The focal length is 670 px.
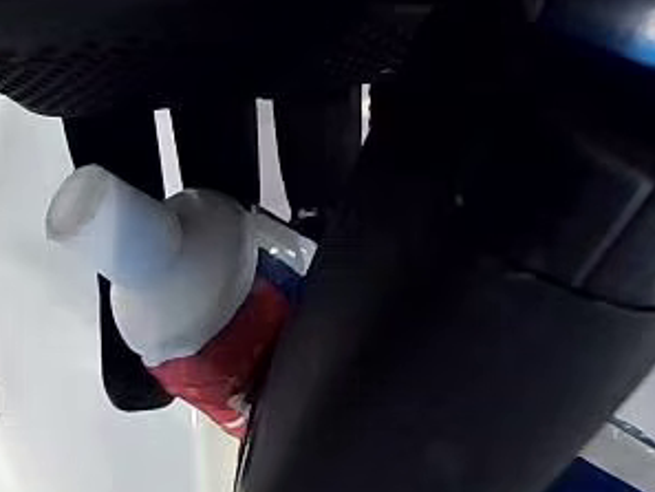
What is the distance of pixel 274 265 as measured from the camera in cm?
10.5

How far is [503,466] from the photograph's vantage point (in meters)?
0.07

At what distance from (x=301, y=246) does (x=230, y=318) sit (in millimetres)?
20

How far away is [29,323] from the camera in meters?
0.40

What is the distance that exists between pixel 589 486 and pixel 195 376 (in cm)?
5.8

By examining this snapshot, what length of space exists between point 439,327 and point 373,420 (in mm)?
14

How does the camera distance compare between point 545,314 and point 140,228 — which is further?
point 140,228

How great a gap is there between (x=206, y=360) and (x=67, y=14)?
2.11 inches

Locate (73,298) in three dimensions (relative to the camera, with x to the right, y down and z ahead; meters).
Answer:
(-0.156, 0.033, 0.395)

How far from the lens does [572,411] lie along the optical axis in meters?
0.06

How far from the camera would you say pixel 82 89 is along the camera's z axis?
78mm

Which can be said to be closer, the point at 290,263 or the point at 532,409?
the point at 532,409

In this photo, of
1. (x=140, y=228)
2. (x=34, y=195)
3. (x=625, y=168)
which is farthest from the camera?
(x=34, y=195)

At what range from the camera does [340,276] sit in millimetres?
63

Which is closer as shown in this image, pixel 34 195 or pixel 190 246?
pixel 190 246

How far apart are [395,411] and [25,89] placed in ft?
0.18

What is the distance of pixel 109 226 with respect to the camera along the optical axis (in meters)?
0.09

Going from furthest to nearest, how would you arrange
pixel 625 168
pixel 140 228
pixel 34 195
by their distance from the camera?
pixel 34 195, pixel 140 228, pixel 625 168

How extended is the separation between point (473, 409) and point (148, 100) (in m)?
0.05

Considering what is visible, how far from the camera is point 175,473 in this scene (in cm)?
43.1

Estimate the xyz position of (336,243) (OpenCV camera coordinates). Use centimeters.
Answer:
(0.1, 0.0, 6.4)

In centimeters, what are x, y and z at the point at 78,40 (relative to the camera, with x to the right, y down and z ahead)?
(-2.5, -2.0, 6.6)

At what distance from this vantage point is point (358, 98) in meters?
0.11
